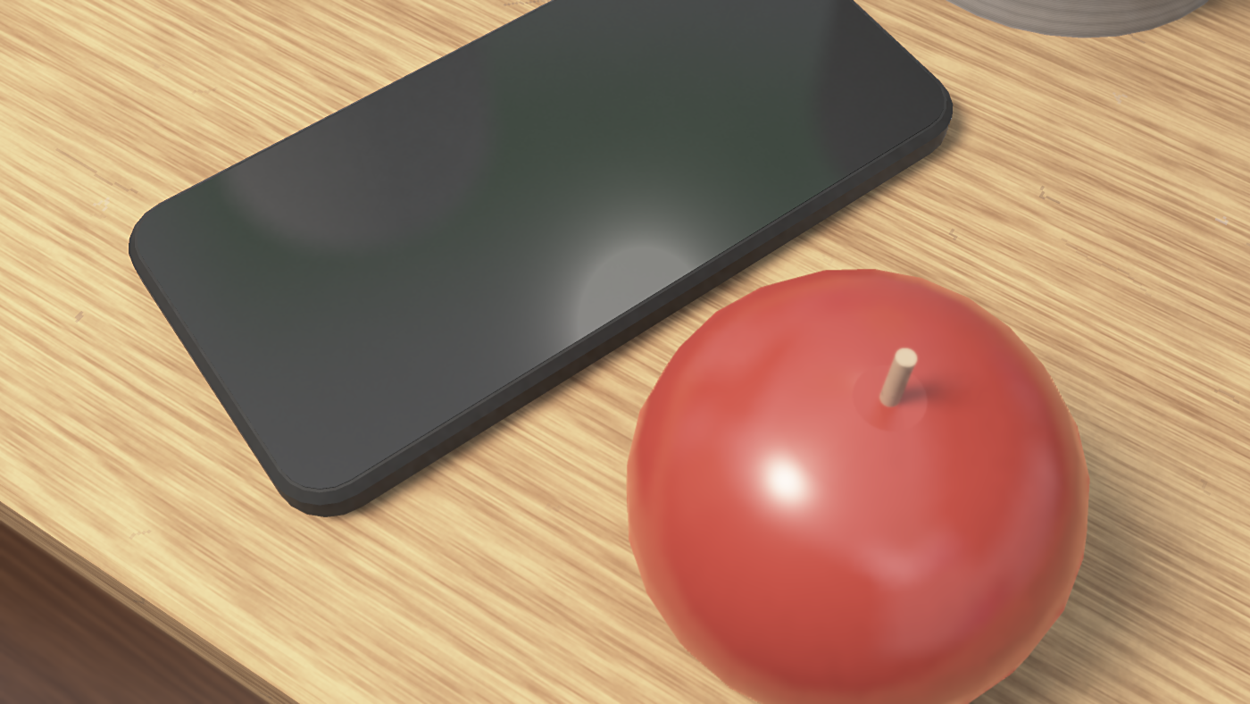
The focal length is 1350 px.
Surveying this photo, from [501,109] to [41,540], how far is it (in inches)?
4.40

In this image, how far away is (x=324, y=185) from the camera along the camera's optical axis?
9.54 inches

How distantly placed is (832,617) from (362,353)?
0.323 feet

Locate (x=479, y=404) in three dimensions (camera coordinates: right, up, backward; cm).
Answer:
(-2.4, -0.9, -22.1)

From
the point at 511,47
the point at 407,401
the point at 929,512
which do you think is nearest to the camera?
the point at 929,512

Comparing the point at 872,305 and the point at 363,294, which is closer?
the point at 872,305

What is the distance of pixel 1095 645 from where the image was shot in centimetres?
21.1

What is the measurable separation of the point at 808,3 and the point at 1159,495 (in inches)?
4.49

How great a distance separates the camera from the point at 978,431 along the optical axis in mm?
165

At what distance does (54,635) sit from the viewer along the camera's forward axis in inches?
32.43

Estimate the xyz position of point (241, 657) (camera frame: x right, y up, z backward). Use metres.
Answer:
(-0.059, -0.047, -0.210)

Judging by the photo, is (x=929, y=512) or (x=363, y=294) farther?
(x=363, y=294)

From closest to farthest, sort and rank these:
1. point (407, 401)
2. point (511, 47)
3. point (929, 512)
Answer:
1. point (929, 512)
2. point (407, 401)
3. point (511, 47)

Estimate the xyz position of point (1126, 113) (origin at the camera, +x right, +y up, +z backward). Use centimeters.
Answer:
(9.8, 4.6, -26.4)

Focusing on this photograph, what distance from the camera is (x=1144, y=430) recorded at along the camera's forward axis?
0.755 ft

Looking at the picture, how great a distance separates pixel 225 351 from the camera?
0.225 m

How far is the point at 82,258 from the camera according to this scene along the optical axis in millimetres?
244

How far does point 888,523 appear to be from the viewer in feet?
0.527

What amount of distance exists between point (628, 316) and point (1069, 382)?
3.05 inches

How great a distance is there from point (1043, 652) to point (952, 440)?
0.211 ft

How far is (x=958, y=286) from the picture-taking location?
0.800 ft

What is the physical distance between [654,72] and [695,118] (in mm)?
13

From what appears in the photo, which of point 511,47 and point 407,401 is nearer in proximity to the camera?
point 407,401
